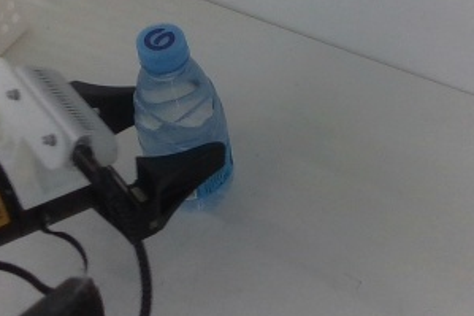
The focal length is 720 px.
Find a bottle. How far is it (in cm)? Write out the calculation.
Pixel: (179, 110)
Edge pixels: (137, 128), (220, 107)
Span in pixels = √((220 − 137)² + (128 − 107)²) = 86 px
Actual span ≈ 5.9 cm
Distance = focal length × actual span ÷ span in pixels = 720 × 5.9 ÷ 86 = 49.4 cm
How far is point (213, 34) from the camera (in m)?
0.711
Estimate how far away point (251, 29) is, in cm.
71.4
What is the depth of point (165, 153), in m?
0.502
